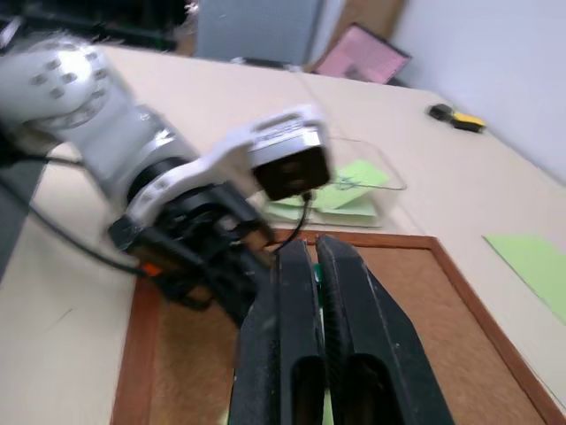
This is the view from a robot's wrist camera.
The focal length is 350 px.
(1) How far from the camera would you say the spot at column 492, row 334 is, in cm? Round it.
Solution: ~28 centimetres
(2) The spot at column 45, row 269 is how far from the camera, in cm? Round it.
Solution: ~23 centimetres
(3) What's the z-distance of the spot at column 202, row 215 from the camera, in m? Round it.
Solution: ~0.17 metres
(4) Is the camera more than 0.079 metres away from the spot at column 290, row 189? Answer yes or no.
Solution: yes
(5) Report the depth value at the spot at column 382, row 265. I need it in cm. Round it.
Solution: ~32 centimetres
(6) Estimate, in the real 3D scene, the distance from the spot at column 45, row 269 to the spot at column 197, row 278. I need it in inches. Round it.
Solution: ~5 inches
